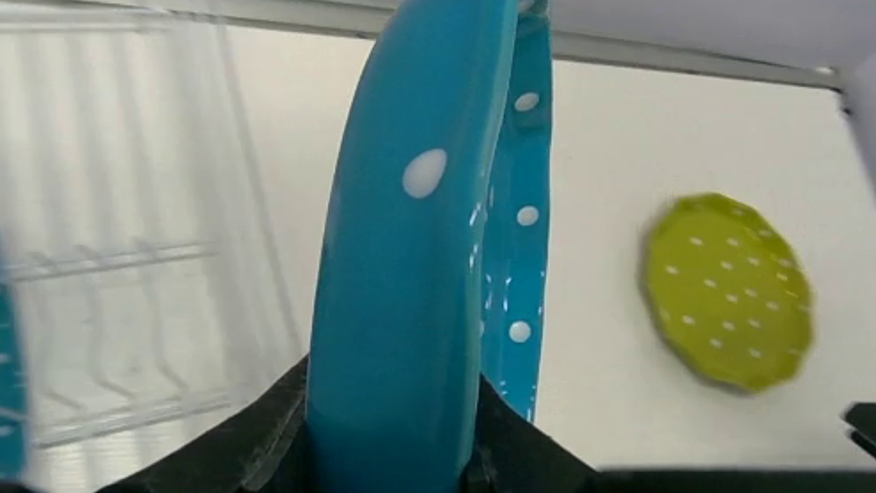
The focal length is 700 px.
Q: Looking at this photo, what's the depth of the light blue plate at <435, 238> (centimetres)?
A: 10.2 centimeters
Q: If you measured straight from the light blue plate at <435, 238> to the lime green dotted plate at <727, 286> with a ruler, what would you get (centimetres)?
A: 63.1 centimeters
Q: check: width of the lime green dotted plate at <727, 286> < 13 centimeters?
A: nope
